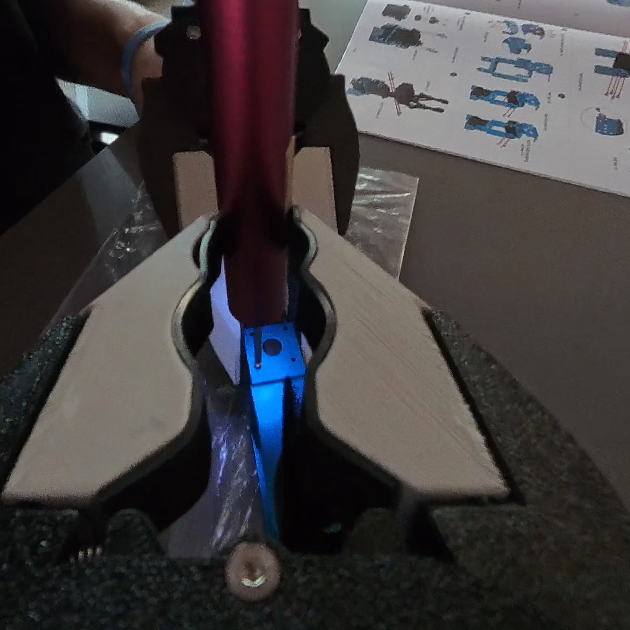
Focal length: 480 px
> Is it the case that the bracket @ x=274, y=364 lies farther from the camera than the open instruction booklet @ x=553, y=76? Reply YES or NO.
NO
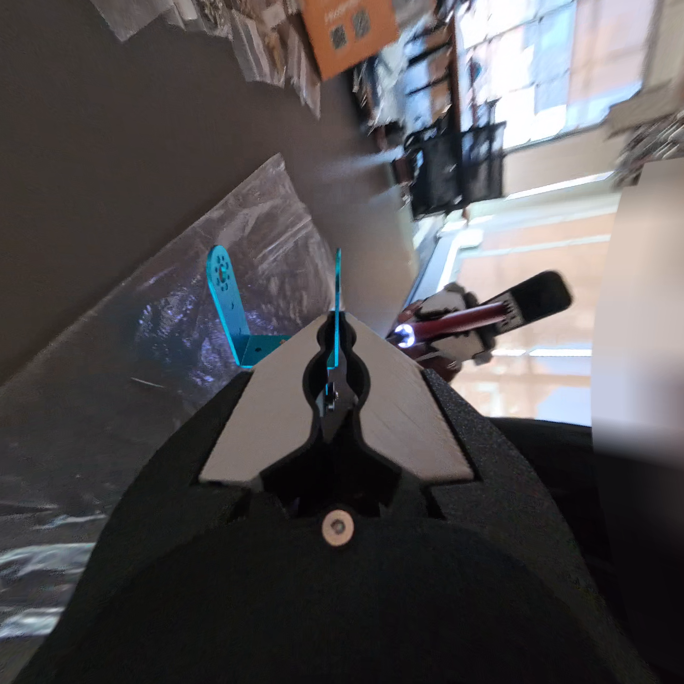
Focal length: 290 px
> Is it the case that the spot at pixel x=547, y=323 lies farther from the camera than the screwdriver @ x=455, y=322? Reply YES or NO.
YES
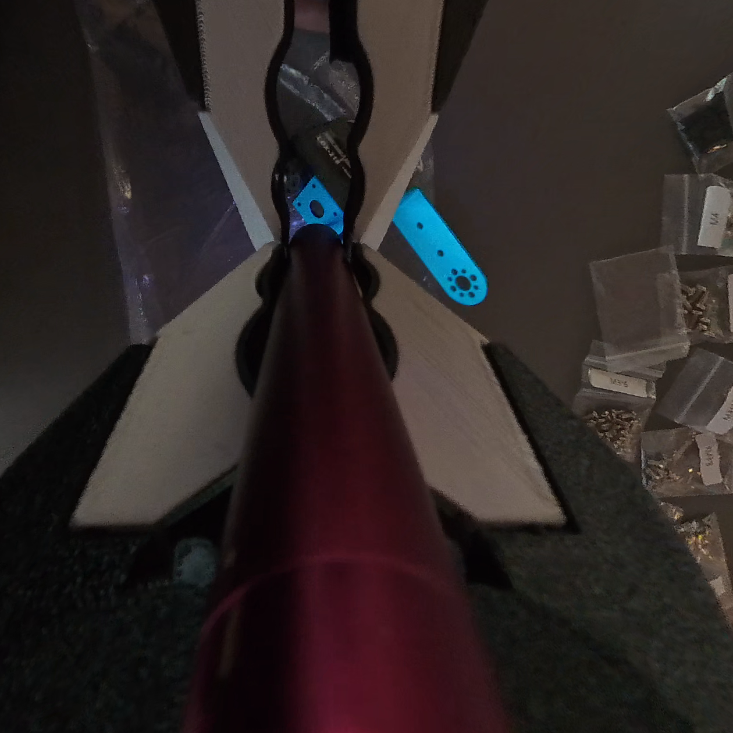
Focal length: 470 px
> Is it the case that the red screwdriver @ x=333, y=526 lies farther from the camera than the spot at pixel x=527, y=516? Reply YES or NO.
NO
